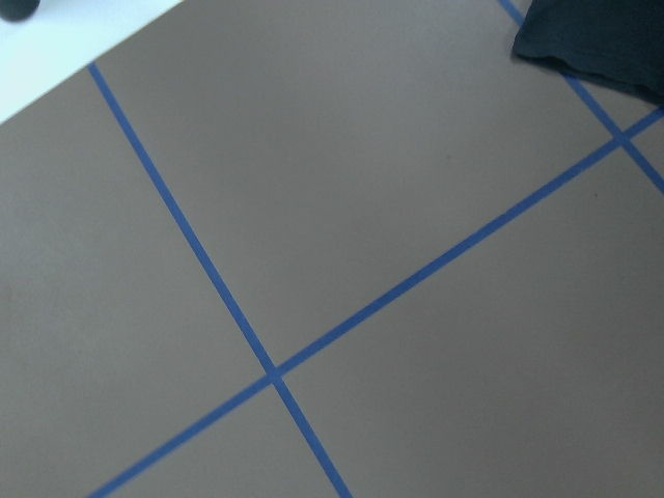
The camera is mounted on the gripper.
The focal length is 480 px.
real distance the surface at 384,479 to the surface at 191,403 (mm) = 193
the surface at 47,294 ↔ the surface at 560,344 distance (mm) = 507
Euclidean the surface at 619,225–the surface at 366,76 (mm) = 286
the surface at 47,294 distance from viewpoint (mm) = 498
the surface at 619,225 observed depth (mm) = 448
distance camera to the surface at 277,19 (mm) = 525
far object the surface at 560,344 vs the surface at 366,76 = surface at 366,76
